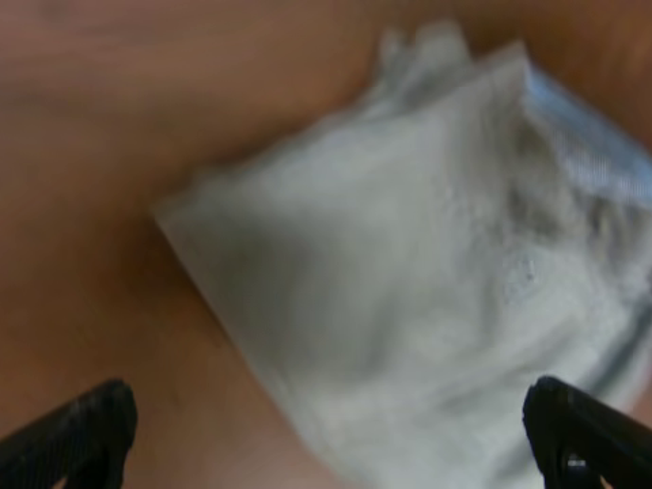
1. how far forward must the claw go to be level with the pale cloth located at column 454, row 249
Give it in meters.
0.195 m
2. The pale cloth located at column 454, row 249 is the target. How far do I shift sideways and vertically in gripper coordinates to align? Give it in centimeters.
Right: 8.3 cm, down: 6.1 cm
